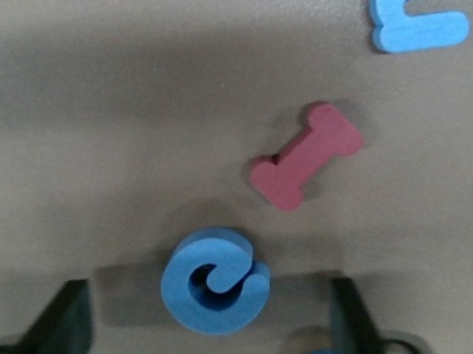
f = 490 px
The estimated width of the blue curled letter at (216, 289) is 3.1 cm.
